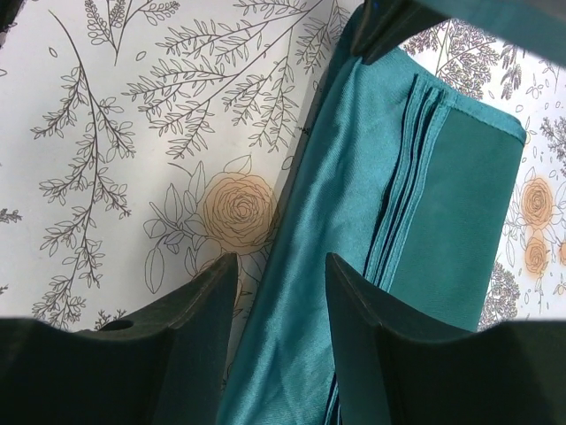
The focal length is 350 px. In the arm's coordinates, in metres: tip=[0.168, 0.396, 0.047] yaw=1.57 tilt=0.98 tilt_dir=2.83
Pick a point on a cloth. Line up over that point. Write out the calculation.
Cloth: pixel (382, 198)
Where the gripper would land: (256, 256)
Offset right in the image ≈ 0.074 m
Offset up in the image ≈ 0.031 m
Image right, in the arm's axes = (cos(yaw), sin(yaw)) = (cos(1.57), sin(1.57)) = (0.001, 1.000)
Image up, in the arm's axes = (-sin(yaw), cos(yaw)) = (-1.000, 0.001)
Move = offset right × image right + offset up × image up = 0.074 × (0.001, 1.000) + 0.031 × (-1.000, 0.001) = (-0.031, 0.074) m
Goal = tip + move = (0.168, 0.396) + (-0.031, 0.074) = (0.137, 0.470) m
Distance to move = √((-0.031)² + 0.074²) = 0.080 m
Lined up before moving (within 0.02 m)? 0.080 ≥ 0.02, so no
